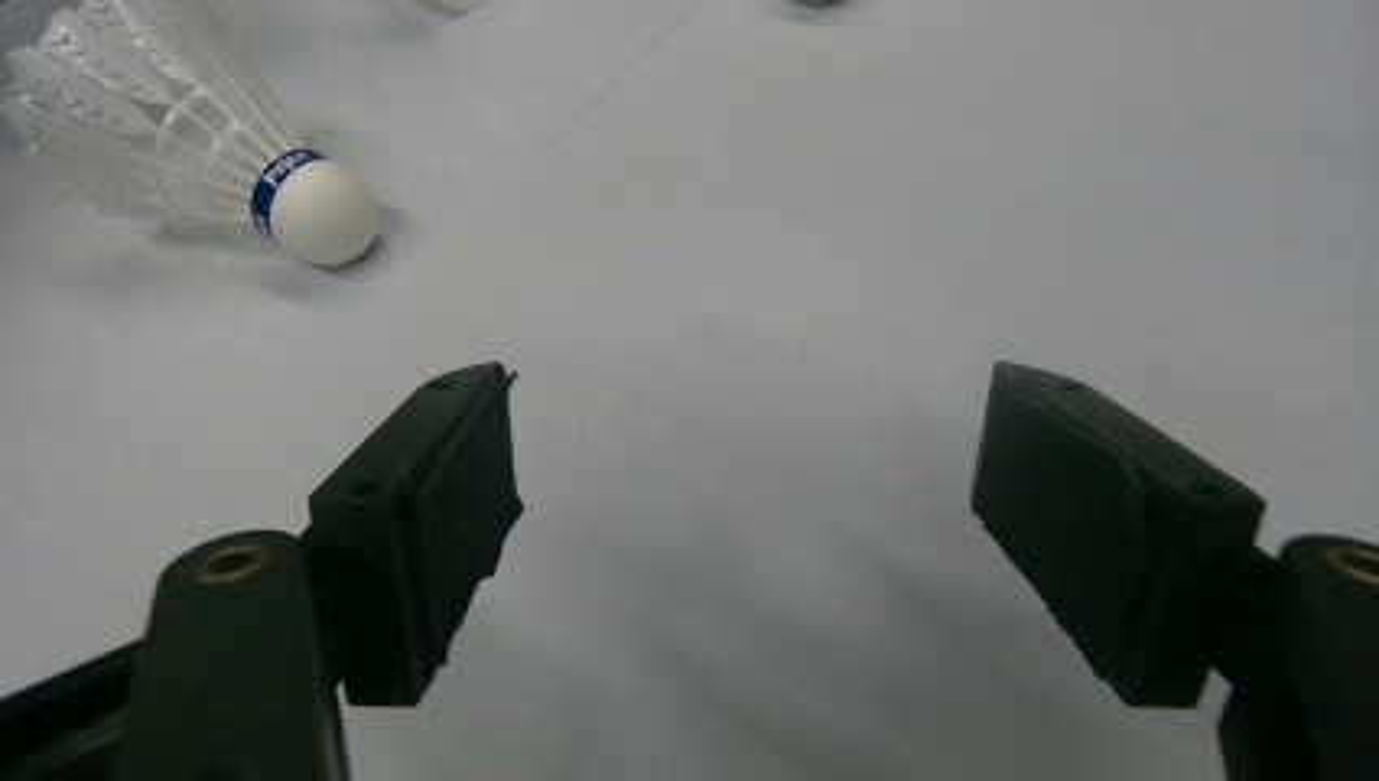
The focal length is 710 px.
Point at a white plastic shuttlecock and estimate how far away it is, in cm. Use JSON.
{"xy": [144, 112], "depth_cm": 16.7}
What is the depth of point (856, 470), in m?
0.131
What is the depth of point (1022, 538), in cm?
8.7
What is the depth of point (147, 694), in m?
0.049
